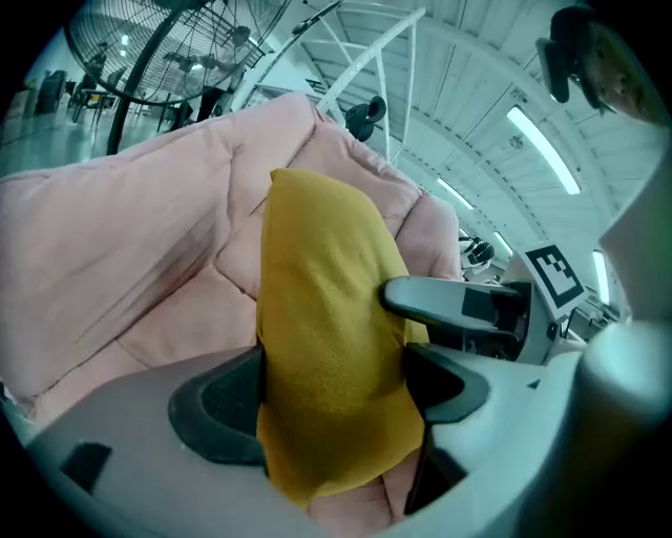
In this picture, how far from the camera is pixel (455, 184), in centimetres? 365.3 centimetres
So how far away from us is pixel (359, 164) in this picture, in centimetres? 36.8 centimetres
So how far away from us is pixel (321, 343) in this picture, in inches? 3.5 inches
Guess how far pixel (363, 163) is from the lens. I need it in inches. 14.6 inches
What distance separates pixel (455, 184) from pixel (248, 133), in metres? 5.388 metres
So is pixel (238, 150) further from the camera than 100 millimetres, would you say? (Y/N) Y
